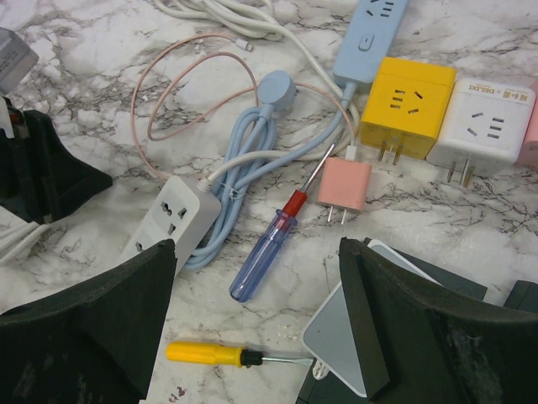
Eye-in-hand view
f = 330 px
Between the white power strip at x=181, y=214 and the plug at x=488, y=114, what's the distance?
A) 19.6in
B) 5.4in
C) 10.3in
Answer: C)
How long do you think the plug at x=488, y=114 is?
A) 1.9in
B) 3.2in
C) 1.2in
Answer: B)
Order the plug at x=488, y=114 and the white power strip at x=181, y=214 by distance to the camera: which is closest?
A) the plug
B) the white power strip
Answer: A)
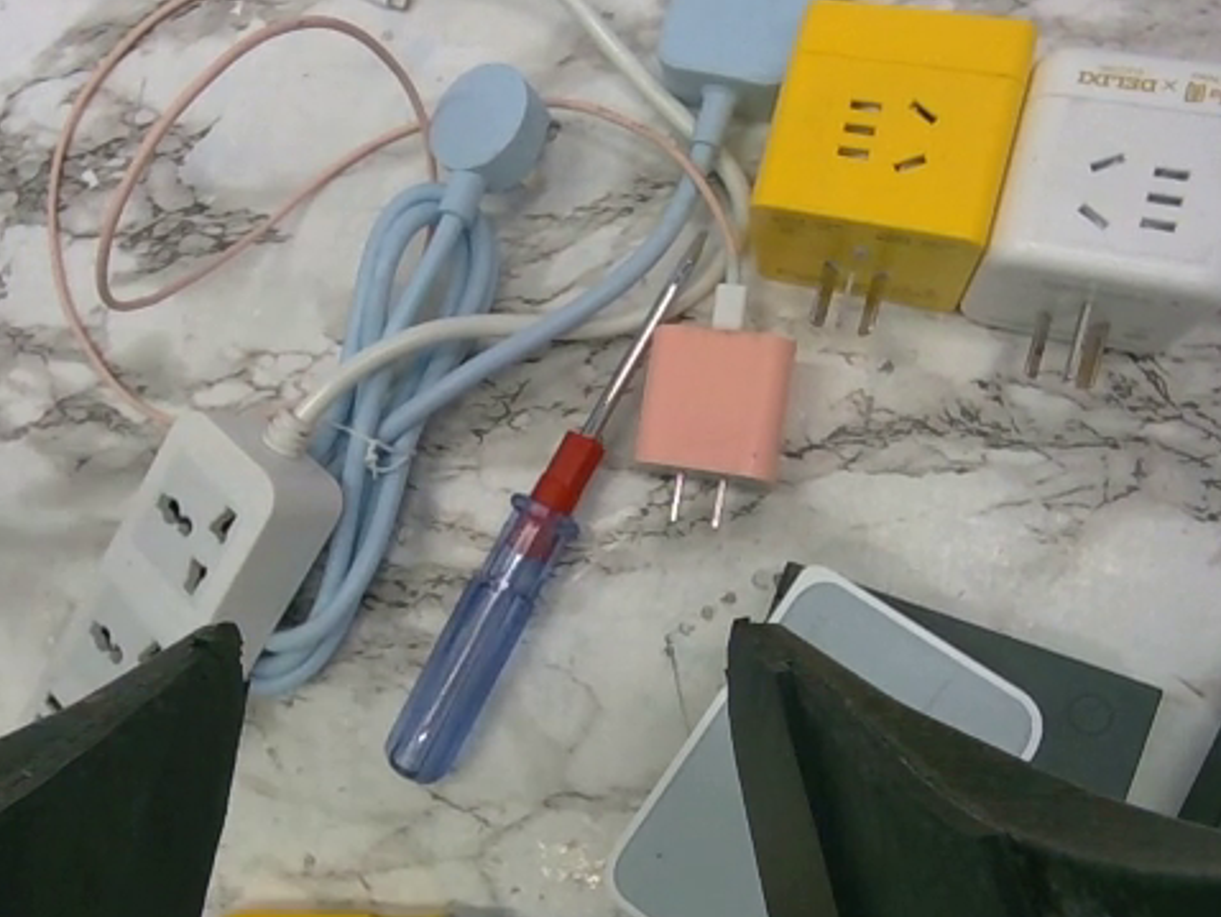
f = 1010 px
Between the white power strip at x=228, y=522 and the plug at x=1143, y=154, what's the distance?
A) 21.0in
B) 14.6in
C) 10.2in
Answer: C)
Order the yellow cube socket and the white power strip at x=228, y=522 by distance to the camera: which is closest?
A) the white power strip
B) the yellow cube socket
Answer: B)
